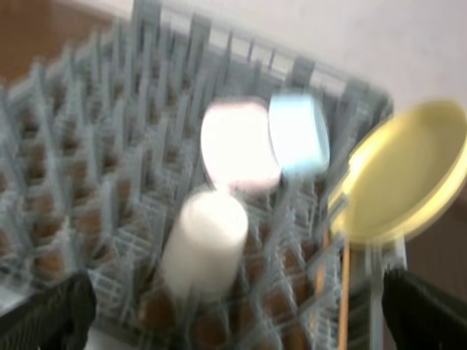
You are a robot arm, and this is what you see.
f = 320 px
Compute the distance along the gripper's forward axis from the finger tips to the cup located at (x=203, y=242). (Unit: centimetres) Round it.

Around 12 cm forward.

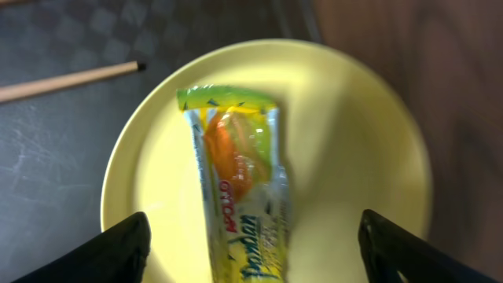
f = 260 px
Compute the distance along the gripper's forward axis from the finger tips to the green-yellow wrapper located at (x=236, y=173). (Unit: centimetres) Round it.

Around 6 cm forward.

